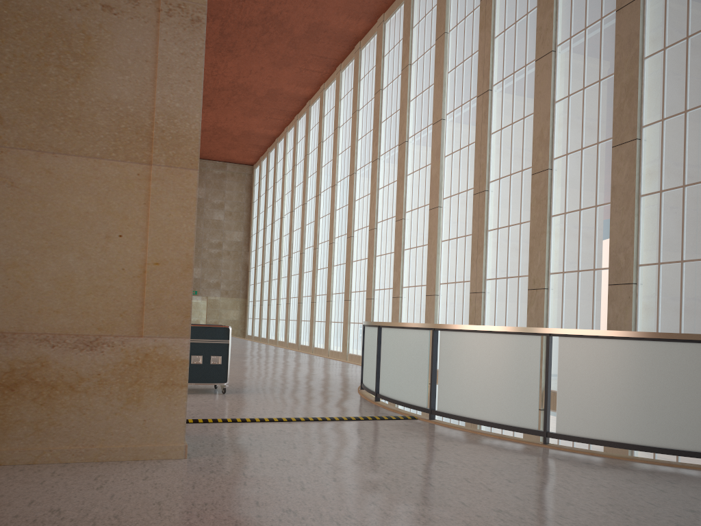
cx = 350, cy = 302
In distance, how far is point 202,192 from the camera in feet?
198

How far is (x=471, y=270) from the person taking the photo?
21.4 m

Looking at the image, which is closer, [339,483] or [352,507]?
[352,507]

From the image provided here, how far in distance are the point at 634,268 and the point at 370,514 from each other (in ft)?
37.9

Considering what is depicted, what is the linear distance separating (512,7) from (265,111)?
28.7 m

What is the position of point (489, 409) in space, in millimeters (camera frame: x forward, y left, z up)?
(9874, -2271, -1746)

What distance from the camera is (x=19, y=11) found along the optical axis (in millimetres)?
6837

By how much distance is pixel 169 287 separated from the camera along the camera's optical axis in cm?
732

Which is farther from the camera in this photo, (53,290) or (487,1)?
(487,1)

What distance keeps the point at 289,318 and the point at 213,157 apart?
22.6 meters

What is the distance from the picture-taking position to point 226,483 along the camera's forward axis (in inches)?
249

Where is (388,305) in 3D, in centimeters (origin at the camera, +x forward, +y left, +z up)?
(2844, -178, -11)

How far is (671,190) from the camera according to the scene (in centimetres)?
1379

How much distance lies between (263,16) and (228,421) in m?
27.3

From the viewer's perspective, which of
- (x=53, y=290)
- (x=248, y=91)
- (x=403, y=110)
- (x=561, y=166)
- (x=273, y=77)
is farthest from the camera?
(x=248, y=91)

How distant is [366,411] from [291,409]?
4.79ft

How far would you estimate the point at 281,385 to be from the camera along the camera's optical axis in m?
16.0

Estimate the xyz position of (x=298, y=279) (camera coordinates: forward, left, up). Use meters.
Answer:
(43.16, 3.68, 1.63)

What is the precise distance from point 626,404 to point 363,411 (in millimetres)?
4959

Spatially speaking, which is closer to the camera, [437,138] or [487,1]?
[487,1]

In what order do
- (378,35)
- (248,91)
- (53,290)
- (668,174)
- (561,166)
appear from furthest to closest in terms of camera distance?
(248,91)
(378,35)
(561,166)
(668,174)
(53,290)

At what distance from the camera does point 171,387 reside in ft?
24.0

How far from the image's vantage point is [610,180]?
15.6m
